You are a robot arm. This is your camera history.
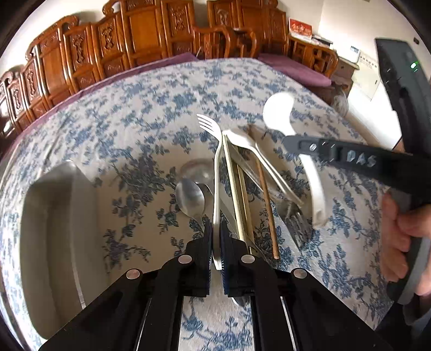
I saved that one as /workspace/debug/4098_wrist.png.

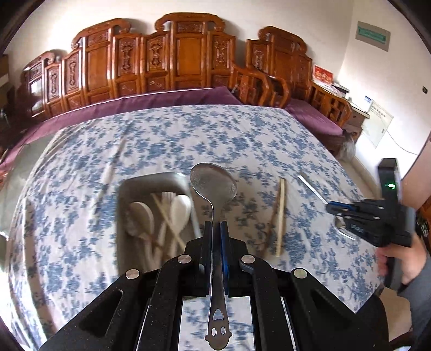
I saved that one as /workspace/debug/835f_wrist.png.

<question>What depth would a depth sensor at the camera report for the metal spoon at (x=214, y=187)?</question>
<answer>Around 14.7cm.</answer>
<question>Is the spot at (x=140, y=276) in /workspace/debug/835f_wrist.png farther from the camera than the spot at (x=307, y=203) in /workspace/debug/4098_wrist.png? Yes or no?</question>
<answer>No.</answer>
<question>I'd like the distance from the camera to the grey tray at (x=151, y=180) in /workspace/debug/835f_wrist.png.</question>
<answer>Around 28.2cm.</answer>
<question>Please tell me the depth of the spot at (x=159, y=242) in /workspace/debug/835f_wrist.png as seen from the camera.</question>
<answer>Around 24.4cm.</answer>
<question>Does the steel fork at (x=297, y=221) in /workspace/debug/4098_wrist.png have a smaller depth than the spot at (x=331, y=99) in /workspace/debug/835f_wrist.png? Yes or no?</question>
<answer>Yes.</answer>
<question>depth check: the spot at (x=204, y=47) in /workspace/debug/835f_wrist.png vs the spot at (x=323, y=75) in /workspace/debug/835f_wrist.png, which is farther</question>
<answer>The spot at (x=323, y=75) in /workspace/debug/835f_wrist.png.</answer>
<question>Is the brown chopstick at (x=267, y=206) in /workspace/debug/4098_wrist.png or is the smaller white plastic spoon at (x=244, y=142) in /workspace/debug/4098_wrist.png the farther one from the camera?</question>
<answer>The smaller white plastic spoon.</answer>
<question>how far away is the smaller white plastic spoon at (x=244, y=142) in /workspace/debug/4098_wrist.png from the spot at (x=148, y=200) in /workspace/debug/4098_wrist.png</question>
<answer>Around 13.8cm.</answer>
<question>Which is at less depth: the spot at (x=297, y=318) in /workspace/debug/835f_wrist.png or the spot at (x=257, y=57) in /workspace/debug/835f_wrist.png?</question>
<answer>The spot at (x=297, y=318) in /workspace/debug/835f_wrist.png.</answer>
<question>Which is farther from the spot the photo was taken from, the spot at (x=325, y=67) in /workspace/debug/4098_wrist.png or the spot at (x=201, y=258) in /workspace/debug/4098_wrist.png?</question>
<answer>The spot at (x=325, y=67) in /workspace/debug/4098_wrist.png.</answer>
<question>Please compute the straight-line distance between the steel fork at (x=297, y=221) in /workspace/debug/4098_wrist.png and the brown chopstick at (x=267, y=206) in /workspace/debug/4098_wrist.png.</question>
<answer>Around 4.2cm.</answer>
